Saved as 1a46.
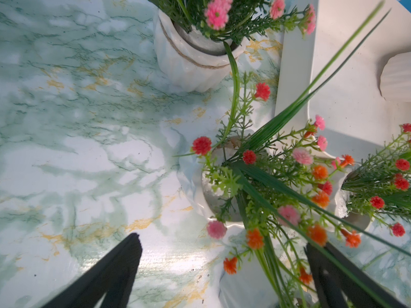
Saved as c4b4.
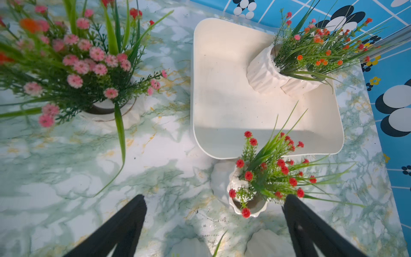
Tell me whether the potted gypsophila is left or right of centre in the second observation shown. left
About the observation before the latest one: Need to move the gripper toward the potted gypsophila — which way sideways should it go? right
